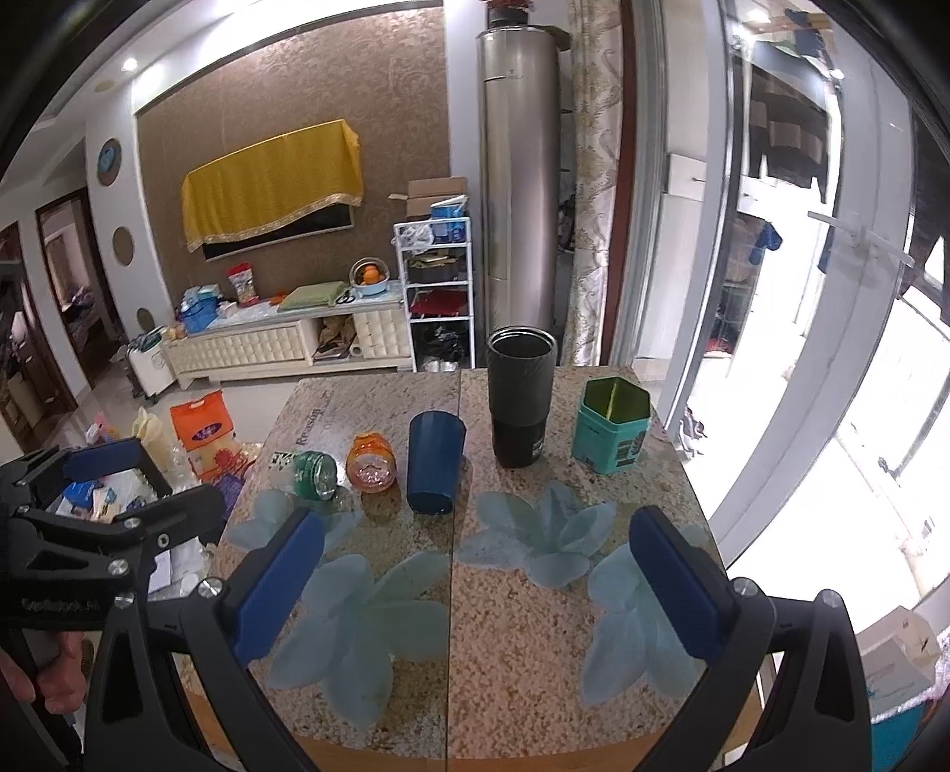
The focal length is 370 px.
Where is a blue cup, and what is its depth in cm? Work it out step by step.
Location: (437, 432)
Opposite edges: (428, 513), (440, 411)
Apparent size = √((440 - 428)² + (513 - 411)²) = 103 px
Actual size ≈ 12.6 cm
Distance = focal length × actual size / apparent size = 370 × 12.6 / 103 = 45.3 cm
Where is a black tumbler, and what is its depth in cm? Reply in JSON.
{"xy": [519, 419], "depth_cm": 40.9}
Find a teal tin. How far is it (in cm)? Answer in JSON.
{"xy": [611, 427], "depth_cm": 41.3}
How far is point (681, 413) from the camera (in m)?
1.229
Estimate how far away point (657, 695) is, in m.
0.235
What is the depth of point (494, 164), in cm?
128.4
